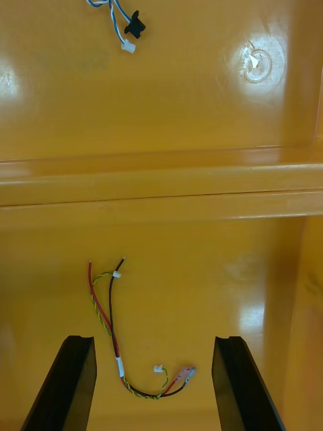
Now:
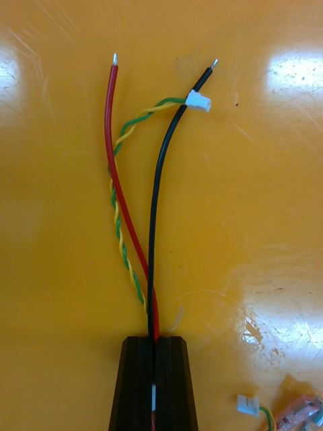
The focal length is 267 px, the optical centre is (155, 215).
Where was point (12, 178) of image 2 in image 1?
[56, 298]
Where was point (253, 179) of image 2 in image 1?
[142, 290]
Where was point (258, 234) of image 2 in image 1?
[148, 307]
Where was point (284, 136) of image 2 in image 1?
[150, 276]
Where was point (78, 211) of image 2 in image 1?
[81, 306]
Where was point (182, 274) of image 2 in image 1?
[122, 323]
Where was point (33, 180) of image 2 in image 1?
[64, 298]
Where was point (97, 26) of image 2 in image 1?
[80, 252]
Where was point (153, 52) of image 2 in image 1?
[100, 257]
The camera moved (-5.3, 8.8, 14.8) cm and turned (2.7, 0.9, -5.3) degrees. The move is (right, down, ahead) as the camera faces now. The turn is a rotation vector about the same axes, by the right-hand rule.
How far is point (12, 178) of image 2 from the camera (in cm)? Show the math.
Match in image 1: (56, 298)
Lens distortion: small
Without the rotation = (56, 298) rotated by (-2.7, -0.9, 5.3) degrees = (42, 303)
Shift in y = 303 - 178 = 125 px
Pixels from centre = 303 - 215 = 88 px
Depth = (focal length * move down - pixels from centre * move ahead) / shift = (267 * 8.8 - 88 * 14.8) / 125 = (2349.6 - 1302.4) / 125 = 1047.2 / 125 = 8.4 cm
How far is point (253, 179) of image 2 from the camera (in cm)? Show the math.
Match in image 1: (142, 290)
Lens distortion: small
Without the rotation = (142, 290) rotated by (-2.7, -0.9, 5.3) degrees = (130, 302)
Shift in x = 130 - 253 = -123 px
Pixels from centre = 130 - 155 = -25 px
Depth = (focal length * move right - pixels from centre * move ahead) / shift = (267 * (-5.3) - (-25) * 14.8) / (-123) = (-1415.1 - (-370)) / (-123) = -1045.1 / (-123) = 8.5 cm
